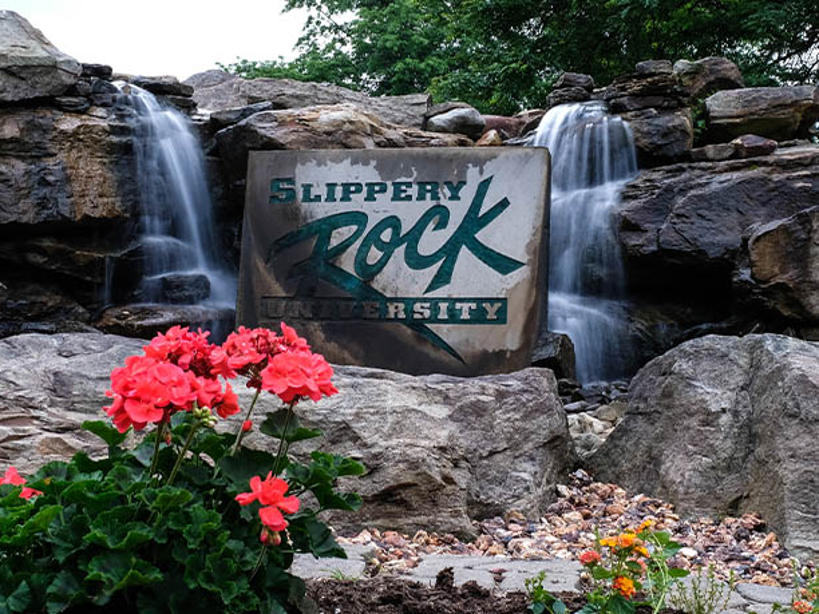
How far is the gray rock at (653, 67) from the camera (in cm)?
988.3
